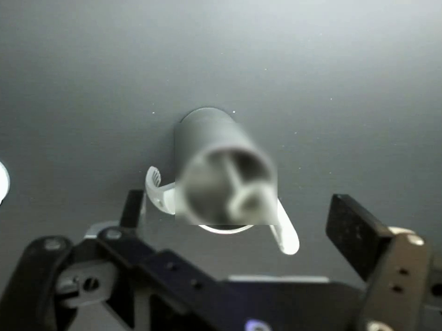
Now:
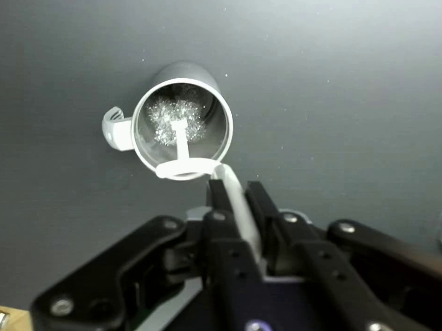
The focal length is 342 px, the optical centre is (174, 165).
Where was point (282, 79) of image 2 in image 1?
[291, 107]
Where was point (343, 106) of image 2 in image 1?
[354, 122]
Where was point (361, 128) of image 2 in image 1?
[376, 139]
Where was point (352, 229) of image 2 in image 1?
on the gripper
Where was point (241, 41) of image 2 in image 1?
[245, 80]
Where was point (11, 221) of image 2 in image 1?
hidden
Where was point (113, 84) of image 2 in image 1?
[131, 141]
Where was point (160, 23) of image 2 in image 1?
[166, 77]
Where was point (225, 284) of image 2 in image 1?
on the gripper
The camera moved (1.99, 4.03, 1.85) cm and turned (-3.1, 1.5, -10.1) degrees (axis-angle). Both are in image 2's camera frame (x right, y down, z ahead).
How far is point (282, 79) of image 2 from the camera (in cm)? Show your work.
Match in image 1: (291, 107)
Lens distortion: small
Without the rotation = (291, 107) rotated by (3.1, -1.5, 10.1) degrees = (292, 109)
Parallax in y = 109 - 79 = 30 px
Pixels from centre = 109 - 165 = -56 px
Depth = (focal length * move down - pixels from centre * move ahead) / parallax = (342 * 4.03 - (-56) * 1.85) / 30 = (1378.26 - (-103.6)) / 30 = 1481.86 / 30 = 49.4 cm
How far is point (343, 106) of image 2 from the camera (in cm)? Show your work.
Match in image 1: (354, 122)
Lens distortion: small
Without the rotation = (354, 122) rotated by (3.1, -1.5, 10.1) degrees = (350, 135)
Parallax in y = 135 - 106 = 29 px
Pixels from centre = 135 - 165 = -30 px
Depth = (focal length * move down - pixels from centre * move ahead) / parallax = (342 * 4.03 - (-30) * 1.85) / 29 = (1378.26 - (-55.5)) / 29 = 1433.76 / 29 = 49.4 cm
